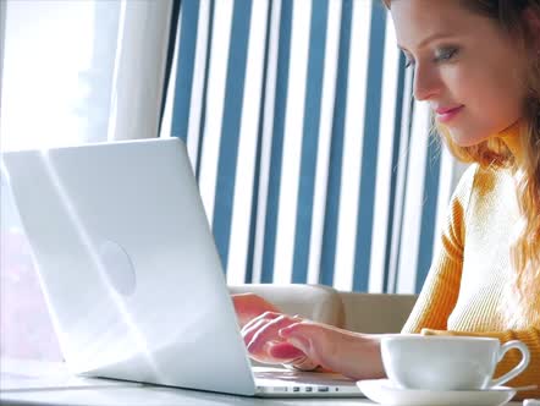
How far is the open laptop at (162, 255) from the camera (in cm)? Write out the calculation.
Edge pixels: (3, 154), (359, 394)
Physical size ≈ 41.6 cm
Size in the image = √((359 - 3)² + (394 - 154)²) = 429 px
Focal length ≈ 940 px
Distance from the camera = focal length · physical size / size in the image = 940 · 41.6 / 429 = 91.2 cm
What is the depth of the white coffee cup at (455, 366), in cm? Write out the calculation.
Edge pixels: (381, 360), (528, 366)
Physical size ≈ 11.8 cm
Size in the image = √((528 - 381)² + (366 - 360)²) = 147 px
Distance from the camera = focal length · physical size / size in the image = 940 · 11.8 / 147 = 75.5 cm
